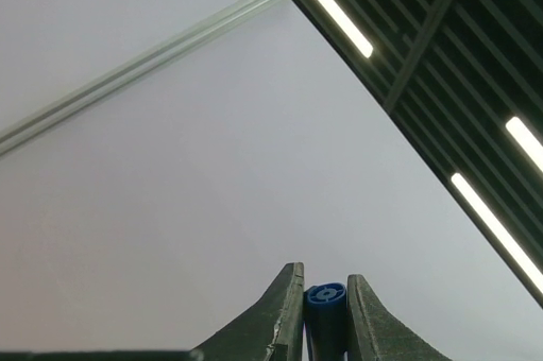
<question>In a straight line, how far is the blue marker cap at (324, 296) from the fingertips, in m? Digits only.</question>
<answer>0.02</answer>
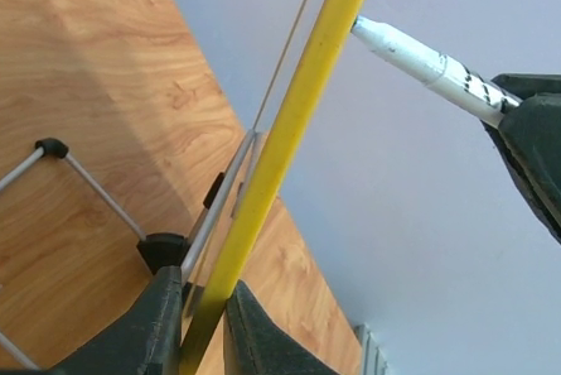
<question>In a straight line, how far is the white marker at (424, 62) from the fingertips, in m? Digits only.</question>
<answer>0.08</answer>
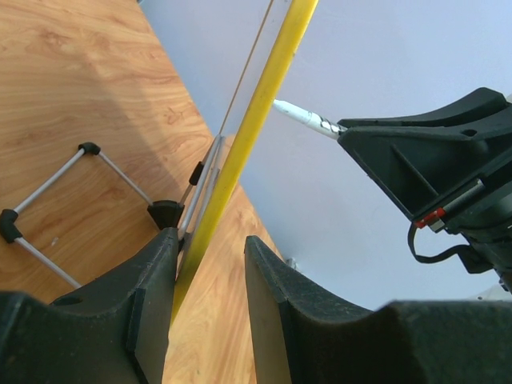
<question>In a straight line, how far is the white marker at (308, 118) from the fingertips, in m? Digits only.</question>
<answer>0.12</answer>
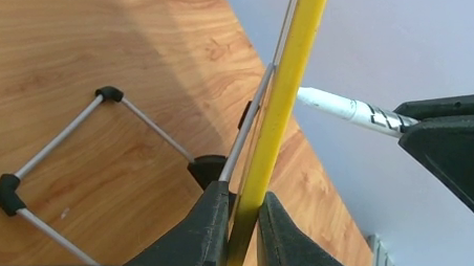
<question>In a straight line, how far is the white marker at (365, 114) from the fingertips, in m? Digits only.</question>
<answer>0.07</answer>
